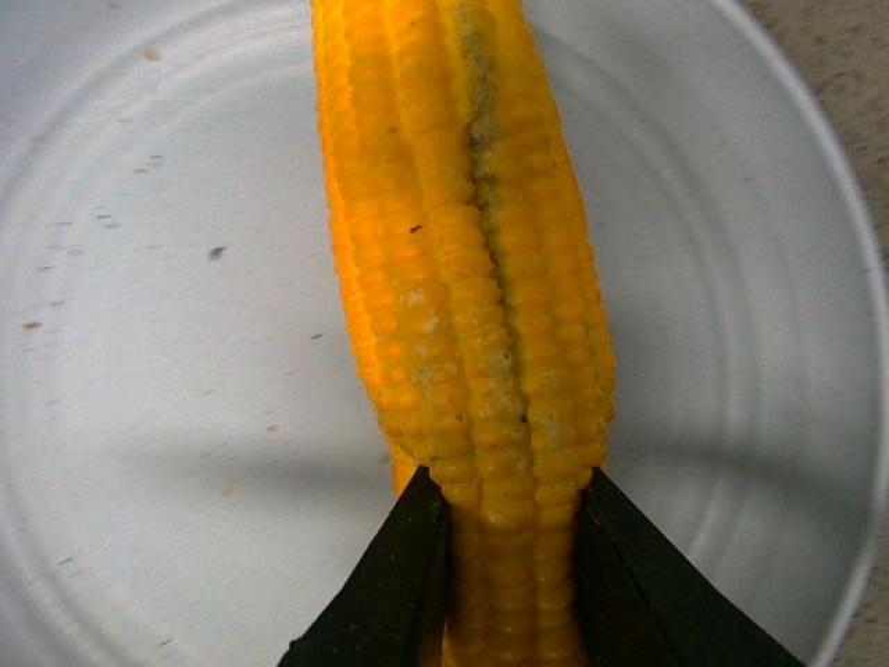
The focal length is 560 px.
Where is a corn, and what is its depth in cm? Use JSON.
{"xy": [464, 256], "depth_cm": 8.2}
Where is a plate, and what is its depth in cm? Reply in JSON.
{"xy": [196, 492], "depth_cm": 13.3}
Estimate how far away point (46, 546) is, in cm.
13.1
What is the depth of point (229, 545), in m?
0.133
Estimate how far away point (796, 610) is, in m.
0.118
